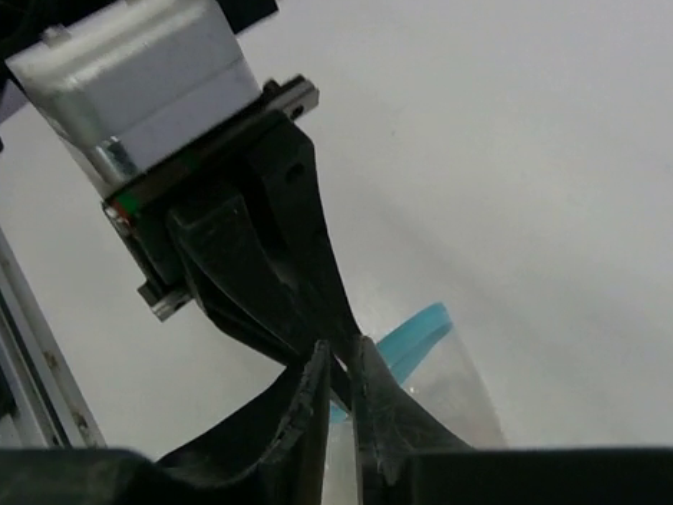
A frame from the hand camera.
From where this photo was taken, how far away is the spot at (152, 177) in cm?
17.3 centimetres
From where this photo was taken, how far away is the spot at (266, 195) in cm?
18.7 centimetres
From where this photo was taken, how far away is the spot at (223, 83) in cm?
13.1 centimetres
